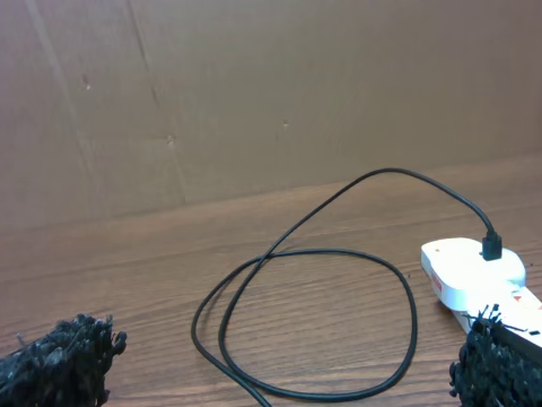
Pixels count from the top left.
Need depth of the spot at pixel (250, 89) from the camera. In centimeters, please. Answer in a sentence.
Looking through the camera, the spot at pixel (250, 89) is about 57.1 centimeters away.
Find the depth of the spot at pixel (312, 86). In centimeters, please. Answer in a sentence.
Along the camera's viewing axis, the spot at pixel (312, 86) is 56.4 centimeters out.
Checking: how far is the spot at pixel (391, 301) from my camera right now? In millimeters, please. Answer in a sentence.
Relative to the camera, the spot at pixel (391, 301) sits at a depth of 359 millimeters.
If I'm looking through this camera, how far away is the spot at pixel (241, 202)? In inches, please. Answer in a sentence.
From the lens, the spot at pixel (241, 202) is about 25.5 inches away.
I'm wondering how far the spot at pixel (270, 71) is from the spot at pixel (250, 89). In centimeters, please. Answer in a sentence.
The distance separating the spot at pixel (250, 89) and the spot at pixel (270, 71) is roughly 4.2 centimeters.
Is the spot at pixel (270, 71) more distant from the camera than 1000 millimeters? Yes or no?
no
